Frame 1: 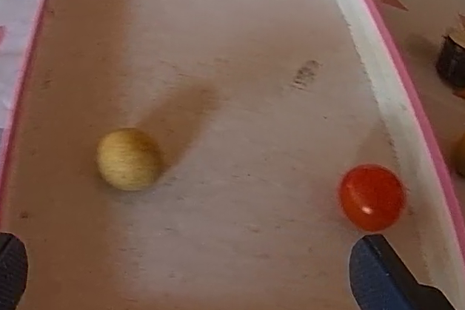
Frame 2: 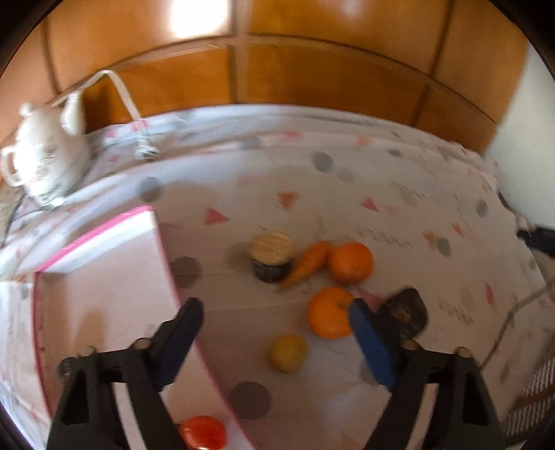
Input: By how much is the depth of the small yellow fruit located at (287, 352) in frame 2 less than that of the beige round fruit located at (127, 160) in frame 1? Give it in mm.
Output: 49
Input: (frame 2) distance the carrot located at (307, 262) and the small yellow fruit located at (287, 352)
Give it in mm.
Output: 78
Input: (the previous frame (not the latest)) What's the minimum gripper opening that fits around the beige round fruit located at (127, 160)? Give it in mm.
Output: 27
